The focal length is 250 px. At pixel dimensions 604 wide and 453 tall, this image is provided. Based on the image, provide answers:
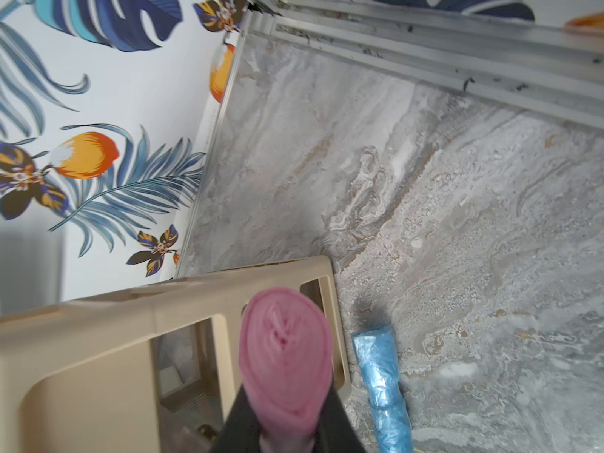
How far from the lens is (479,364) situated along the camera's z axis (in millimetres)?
237

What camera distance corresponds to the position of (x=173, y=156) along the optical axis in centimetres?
49.0

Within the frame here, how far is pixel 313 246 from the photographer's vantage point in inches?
13.51

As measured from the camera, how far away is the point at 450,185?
24.6 centimetres

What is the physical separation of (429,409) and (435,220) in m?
0.177

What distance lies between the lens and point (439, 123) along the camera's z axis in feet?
0.820

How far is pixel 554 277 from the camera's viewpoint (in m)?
0.206

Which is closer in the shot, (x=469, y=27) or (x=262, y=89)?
(x=469, y=27)

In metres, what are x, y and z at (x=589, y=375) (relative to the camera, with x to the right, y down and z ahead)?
(0.207, 0.101, 0.197)

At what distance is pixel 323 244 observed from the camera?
334mm

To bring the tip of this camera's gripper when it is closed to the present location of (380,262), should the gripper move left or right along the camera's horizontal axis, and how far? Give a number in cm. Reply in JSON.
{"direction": "right", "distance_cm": 9.1}

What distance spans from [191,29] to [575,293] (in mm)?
556

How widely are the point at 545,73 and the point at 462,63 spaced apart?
0.061 metres

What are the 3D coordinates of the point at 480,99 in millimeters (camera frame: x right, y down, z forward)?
(158, -105, 232)

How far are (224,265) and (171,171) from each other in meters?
0.213

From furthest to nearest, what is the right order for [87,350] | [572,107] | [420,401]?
[420,401] > [572,107] > [87,350]

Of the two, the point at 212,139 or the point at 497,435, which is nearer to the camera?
the point at 497,435

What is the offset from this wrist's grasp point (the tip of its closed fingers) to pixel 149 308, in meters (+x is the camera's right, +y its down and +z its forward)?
(-0.091, -0.001, 0.059)

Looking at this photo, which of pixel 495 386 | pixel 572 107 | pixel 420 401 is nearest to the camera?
pixel 572 107

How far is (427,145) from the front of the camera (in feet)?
0.843

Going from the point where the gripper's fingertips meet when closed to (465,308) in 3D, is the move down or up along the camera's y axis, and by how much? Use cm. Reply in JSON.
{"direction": "down", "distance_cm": 2.1}

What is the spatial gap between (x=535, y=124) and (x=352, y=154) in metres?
0.157

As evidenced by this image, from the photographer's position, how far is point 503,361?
22.7cm

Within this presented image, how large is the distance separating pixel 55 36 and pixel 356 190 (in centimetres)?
42.1

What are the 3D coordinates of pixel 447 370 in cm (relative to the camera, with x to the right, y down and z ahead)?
(13.8, 12.8, 25.3)

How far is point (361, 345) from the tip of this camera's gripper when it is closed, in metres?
0.188
